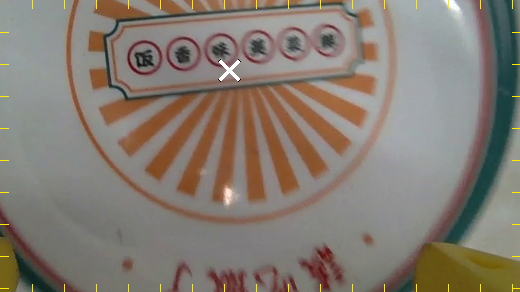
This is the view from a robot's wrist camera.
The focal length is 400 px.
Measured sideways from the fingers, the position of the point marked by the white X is 0.2 in to the right.
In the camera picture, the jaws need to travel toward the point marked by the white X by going up.
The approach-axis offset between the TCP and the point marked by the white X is 2.4 in.
